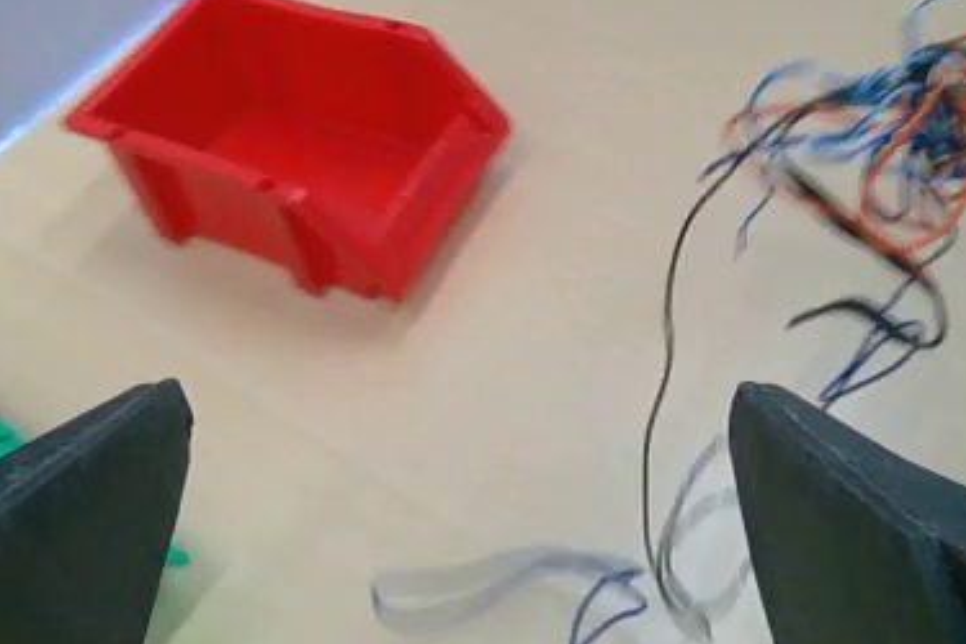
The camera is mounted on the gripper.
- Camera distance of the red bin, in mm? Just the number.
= 563
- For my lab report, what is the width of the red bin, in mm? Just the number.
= 128
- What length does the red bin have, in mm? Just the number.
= 188
